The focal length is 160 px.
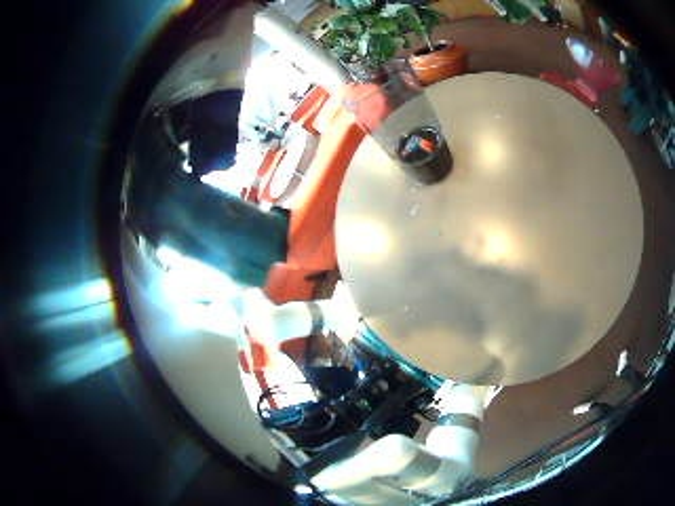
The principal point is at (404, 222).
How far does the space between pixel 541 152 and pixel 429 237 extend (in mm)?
331

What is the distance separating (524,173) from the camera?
28.3 cm

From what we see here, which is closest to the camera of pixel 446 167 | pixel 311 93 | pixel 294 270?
pixel 446 167

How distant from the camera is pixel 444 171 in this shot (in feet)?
1.13

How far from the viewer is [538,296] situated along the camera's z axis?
0.713 feet

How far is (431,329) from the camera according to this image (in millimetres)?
289

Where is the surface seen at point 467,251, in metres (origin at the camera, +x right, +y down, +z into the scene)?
(0.125, 0.059, 0.303)

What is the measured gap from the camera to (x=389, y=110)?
0.19m

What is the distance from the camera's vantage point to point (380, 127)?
0.718 ft

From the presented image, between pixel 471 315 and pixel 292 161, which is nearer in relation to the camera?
pixel 471 315

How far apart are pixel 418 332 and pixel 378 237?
0.25 metres

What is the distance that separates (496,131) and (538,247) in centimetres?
29.4

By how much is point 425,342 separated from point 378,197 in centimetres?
38.3

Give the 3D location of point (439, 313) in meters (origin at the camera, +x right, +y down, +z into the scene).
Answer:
(0.071, 0.184, 0.292)

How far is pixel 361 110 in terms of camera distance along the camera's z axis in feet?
0.62

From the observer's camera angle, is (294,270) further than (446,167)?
Yes

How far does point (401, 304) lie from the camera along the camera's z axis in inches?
13.11

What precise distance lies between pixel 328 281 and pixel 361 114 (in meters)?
1.58

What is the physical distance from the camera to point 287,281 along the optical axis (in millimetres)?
1201

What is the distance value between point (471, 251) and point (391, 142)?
0.25 metres

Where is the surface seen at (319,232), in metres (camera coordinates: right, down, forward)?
(-0.592, 0.070, 1.015)

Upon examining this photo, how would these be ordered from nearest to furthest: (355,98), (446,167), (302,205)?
(355,98) < (446,167) < (302,205)
